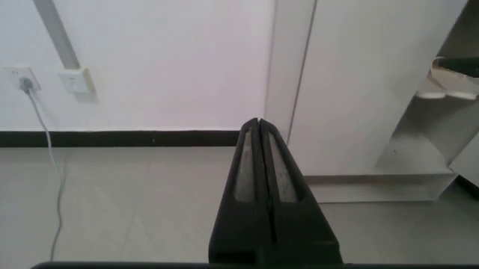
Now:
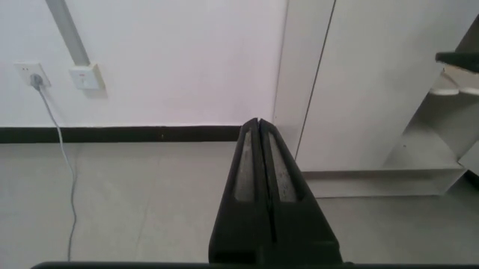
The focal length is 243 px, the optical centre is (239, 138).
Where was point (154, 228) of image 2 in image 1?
[141, 233]
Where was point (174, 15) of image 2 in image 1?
[164, 19]
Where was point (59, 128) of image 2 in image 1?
[48, 132]
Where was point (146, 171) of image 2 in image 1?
[135, 176]
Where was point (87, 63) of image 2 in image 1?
[77, 67]
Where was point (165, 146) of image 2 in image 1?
[156, 150]
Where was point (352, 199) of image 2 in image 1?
[344, 205]
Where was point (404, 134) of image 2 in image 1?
[394, 139]
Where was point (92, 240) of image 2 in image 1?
[77, 246]
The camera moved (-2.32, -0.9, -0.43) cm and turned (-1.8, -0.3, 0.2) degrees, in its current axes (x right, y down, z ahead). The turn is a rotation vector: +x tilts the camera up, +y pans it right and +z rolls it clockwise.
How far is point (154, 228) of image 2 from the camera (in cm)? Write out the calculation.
Same point in image 1: (141, 233)
Lens distortion: small
Without the rotation = (141, 233) rotated by (1.8, 0.3, -0.2) degrees = (144, 224)
Shift in x = 144 - 154 = -10 px
Pixels from centre = 144 - 239 = -95 px
Depth = (focal length * move right - pixels from centre * move ahead) / shift = (243 * (-2.32) - (-95) * (-0.43)) / (-10) = (-563.76 - 40.85) / (-10) = -604.61 / (-10) = 60.5 cm
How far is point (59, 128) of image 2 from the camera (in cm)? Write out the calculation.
Same point in image 1: (48, 132)
Lens distortion: small
Without the rotation = (48, 132) rotated by (1.8, 0.3, -0.2) degrees = (50, 125)
Shift in x = 50 - 59 = -9 px, too small to triangulate
Depth ~ 72.9 cm
